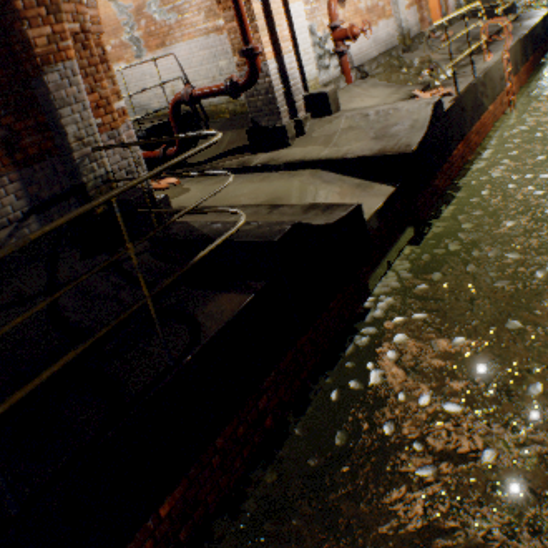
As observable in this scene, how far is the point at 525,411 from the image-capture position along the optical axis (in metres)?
9.28

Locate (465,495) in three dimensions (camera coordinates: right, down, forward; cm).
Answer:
(252, 284, 805)

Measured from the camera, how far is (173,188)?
913 centimetres

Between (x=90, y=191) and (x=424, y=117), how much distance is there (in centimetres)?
500

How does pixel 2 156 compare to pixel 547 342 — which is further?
pixel 547 342

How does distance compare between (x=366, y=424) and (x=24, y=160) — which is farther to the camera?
(x=366, y=424)

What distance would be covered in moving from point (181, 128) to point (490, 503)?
7.30 m

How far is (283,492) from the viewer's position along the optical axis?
5138 millimetres

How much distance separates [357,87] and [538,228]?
21.2 feet

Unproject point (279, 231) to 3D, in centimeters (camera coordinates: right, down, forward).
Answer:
(4, -41, 484)

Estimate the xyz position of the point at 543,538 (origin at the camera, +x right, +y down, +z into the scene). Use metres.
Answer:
(3.34, 3.19, 7.72)

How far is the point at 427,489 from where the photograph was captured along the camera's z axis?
7.88 meters

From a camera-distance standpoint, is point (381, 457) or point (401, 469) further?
point (401, 469)

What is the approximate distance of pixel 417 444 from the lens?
14.5 ft

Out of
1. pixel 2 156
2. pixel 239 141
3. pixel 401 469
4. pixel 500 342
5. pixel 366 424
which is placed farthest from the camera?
pixel 500 342

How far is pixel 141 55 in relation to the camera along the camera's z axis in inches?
414

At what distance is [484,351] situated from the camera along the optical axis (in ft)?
32.6

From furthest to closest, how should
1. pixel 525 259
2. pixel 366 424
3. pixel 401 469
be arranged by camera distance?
pixel 525 259 > pixel 401 469 > pixel 366 424

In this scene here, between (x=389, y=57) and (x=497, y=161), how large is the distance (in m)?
3.38

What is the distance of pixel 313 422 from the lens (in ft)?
18.1

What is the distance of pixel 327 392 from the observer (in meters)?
5.73

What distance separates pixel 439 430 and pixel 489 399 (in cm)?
124

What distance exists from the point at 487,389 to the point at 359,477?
4.04 meters
